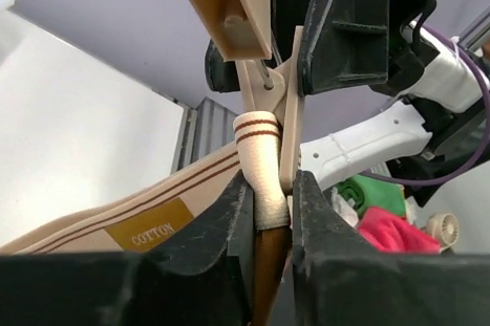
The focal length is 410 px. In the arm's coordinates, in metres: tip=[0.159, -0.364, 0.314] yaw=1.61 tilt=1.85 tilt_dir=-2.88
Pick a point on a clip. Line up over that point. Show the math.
Clip: pixel (288, 110)
Where the gripper would land: (276, 176)
Offset right in the picture ≈ -0.011 m, ignoring height (the point only appears right of the landing spot because of the viewpoint)
Offset up in the picture ≈ 0.009 m
Picture right, in the arm's axes = (cos(yaw), sin(yaw)) = (cos(1.61), sin(1.61)) = (-0.039, 0.999)
Picture up, in the arm's axes = (-sin(yaw), cos(yaw)) = (-0.999, -0.039)
Move = offset right × picture right + offset up × picture up = -0.011 × (-0.039, 0.999) + 0.009 × (-0.999, -0.039) = (-0.009, -0.011) m
New position = tip + move = (0.159, -0.364) + (-0.009, -0.011) = (0.150, -0.375) m
Length of the move = √((-0.009)² + (-0.011)²) = 0.014 m
Lined up already (within 0.02 m)? 0.014 < 0.02, so yes
